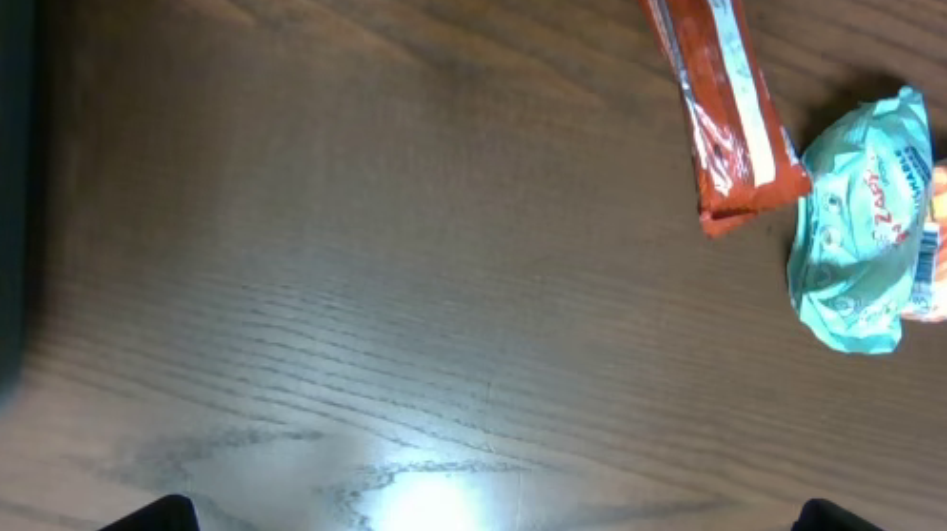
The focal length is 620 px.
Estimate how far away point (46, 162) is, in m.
0.275
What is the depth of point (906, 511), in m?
0.349
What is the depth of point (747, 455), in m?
0.334
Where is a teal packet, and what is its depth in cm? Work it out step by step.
Position in the image: (869, 162)
Edges: (840, 351), (877, 102)
Span in pixels = √((877 − 840)² + (351 − 102)²) = 252 px
True span ≈ 11.4 cm
Distance = focal length × true span ÷ span in pixels = 620 × 11.4 ÷ 252 = 28.0 cm
